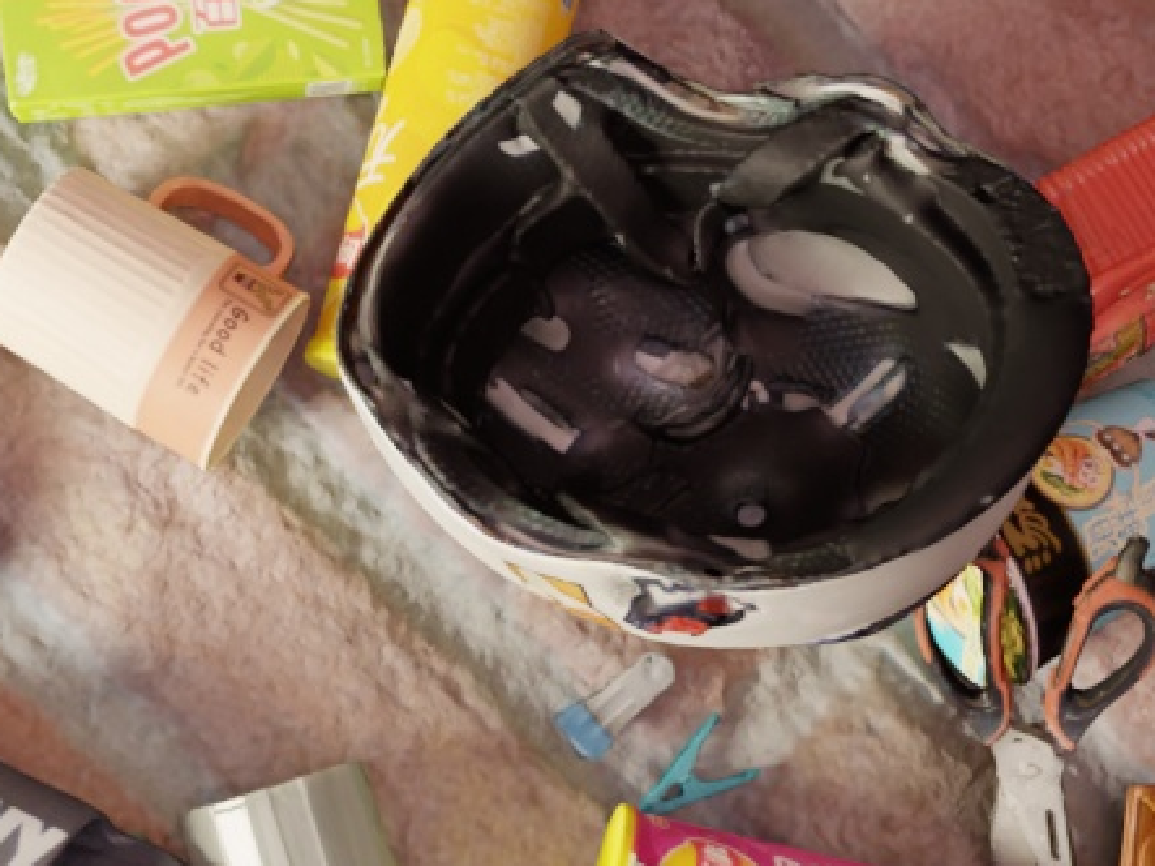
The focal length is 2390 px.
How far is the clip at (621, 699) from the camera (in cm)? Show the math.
Opposite edges: (568, 742), (673, 663)
Actual size ≈ 5.6 cm
Size in pixels = √((673 - 568)² + (742 - 663)²) = 131 px
Depth = focal length × actual size / size in pixels = 2390 × 5.6 / 131 = 102.2 cm
